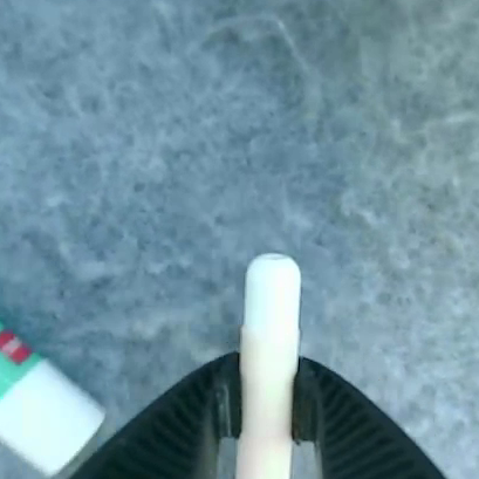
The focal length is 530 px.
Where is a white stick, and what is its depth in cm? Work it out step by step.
Position in the image: (271, 321)
Edges: (242, 400), (292, 402)
Span in pixels = sqrt((292 - 242)^2 + (402 - 400)^2) = 50 px
Actual span: about 1.2 cm
Depth = focal length * actual span / span in pixels = 530 * 1.2 / 50 = 12.7 cm
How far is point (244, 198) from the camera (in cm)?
13.1
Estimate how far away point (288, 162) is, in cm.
12.9
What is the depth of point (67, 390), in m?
0.137
